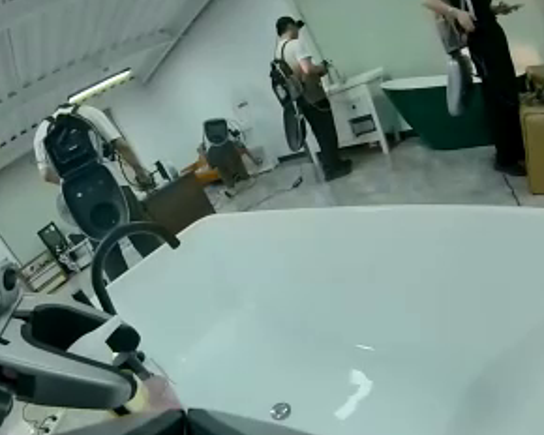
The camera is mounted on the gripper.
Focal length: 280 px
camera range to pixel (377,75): 298.7 centimeters
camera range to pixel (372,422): 66.2 centimeters
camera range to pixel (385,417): 66.5 centimeters
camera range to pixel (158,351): 106.0 centimeters
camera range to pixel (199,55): 453.0 centimeters
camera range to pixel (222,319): 126.6 centimeters
